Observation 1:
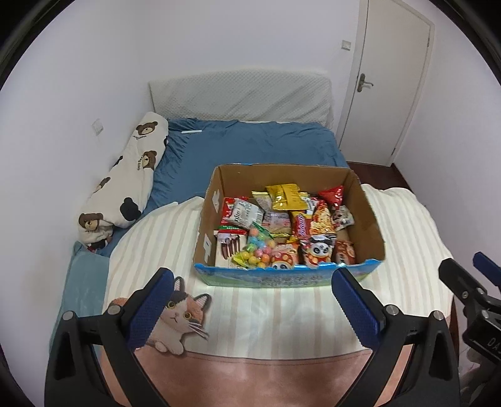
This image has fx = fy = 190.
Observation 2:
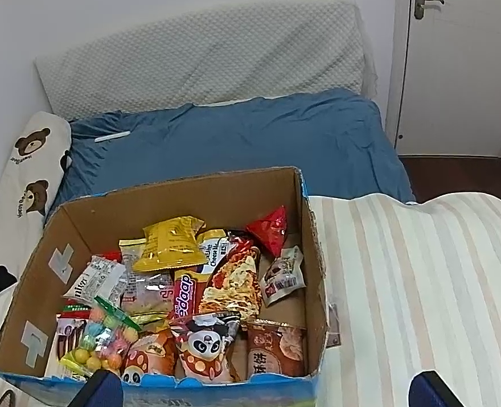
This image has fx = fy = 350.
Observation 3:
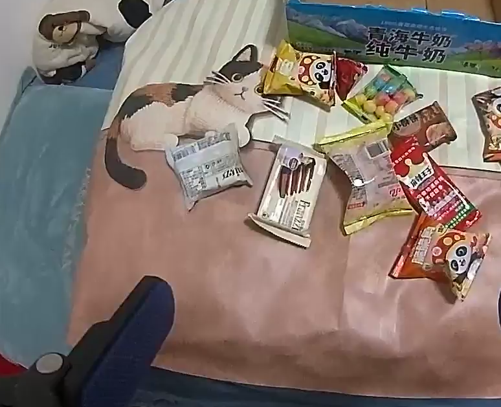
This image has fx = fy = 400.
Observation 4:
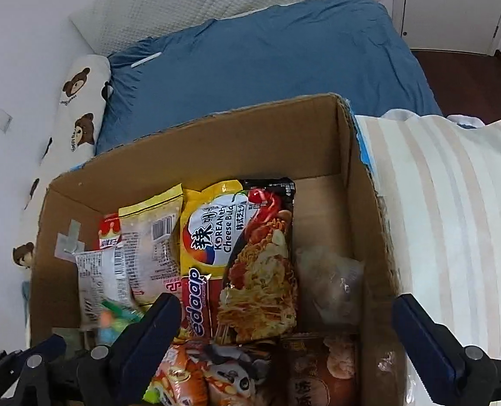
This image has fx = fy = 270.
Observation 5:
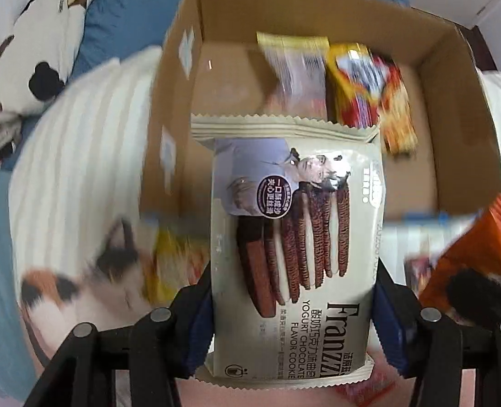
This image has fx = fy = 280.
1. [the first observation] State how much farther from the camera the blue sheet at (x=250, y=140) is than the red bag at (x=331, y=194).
84.3 cm, approximately.
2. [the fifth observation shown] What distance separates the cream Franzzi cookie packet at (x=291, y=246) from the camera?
Looks like 8.8 cm.
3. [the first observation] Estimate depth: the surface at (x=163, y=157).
Close to 118.0 cm.
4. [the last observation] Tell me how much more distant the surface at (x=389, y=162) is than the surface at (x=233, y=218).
It's 21.5 cm farther away.
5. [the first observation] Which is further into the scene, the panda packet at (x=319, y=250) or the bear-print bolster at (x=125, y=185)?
My answer is the bear-print bolster.
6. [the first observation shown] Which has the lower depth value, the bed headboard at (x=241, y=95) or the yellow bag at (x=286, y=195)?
Closer: the yellow bag
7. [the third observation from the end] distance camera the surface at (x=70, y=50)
Close to 91.1 cm.
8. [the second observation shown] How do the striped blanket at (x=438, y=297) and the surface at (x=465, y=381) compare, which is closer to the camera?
The surface at (x=465, y=381) is in front.
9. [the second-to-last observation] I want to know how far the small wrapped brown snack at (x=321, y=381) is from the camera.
Roughly 16.8 cm from the viewpoint.
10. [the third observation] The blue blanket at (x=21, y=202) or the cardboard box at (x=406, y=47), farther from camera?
My answer is the blue blanket.
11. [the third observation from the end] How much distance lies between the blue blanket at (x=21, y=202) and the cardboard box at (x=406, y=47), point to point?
Straight line: 80.8 cm.
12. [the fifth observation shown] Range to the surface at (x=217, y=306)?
9.0 cm from the camera.
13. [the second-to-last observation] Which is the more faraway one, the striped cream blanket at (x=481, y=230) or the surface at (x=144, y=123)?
It's the surface at (x=144, y=123).
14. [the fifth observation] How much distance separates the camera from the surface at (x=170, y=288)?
25.2 cm.
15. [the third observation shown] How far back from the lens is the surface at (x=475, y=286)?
Looks like 36.5 cm.
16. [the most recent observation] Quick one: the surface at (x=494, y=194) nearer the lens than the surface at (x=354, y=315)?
no
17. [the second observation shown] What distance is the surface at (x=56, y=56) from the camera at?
Somewhere near 141.3 cm.
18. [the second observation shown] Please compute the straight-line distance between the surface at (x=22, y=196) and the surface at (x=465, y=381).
Close to 136.7 cm.
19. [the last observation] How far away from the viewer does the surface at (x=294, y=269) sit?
Its depth is about 8.8 cm.
